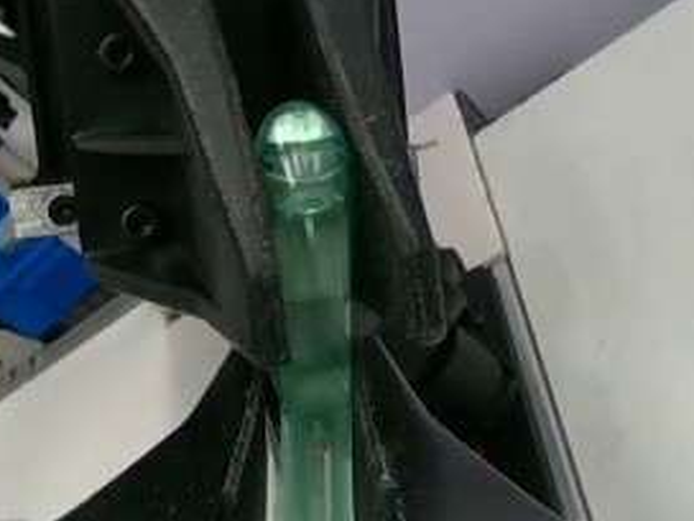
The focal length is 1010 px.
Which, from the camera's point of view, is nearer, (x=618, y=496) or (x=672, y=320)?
(x=618, y=496)

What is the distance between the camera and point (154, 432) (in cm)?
80.4

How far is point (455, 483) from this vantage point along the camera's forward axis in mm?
95

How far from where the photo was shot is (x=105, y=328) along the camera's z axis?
95.3cm

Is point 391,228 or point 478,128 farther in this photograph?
point 478,128

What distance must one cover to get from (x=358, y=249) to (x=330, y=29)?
0.105ft

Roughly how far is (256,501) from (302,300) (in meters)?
0.032

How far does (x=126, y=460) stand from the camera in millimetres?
808

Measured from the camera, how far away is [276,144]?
0.123 meters

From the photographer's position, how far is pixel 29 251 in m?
1.121

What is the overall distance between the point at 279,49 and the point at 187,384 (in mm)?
677

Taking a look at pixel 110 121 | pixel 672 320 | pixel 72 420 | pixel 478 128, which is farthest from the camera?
pixel 72 420

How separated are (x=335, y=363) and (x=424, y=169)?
645 millimetres

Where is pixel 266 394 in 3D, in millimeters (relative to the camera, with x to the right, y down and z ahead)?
(-11, 17, 131)

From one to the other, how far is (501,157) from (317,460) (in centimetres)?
61.0

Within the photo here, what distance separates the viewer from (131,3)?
0.139 metres

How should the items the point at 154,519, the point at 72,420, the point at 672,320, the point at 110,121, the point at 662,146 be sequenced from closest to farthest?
1. the point at 154,519
2. the point at 110,121
3. the point at 672,320
4. the point at 662,146
5. the point at 72,420

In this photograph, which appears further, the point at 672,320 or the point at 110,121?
the point at 672,320

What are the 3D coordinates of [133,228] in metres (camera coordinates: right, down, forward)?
(-0.037, -0.006, 0.175)

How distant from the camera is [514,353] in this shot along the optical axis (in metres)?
0.607

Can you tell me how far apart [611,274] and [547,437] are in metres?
0.109

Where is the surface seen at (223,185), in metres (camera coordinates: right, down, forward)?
(-0.015, -0.009, 0.122)

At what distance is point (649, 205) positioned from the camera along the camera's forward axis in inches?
24.16
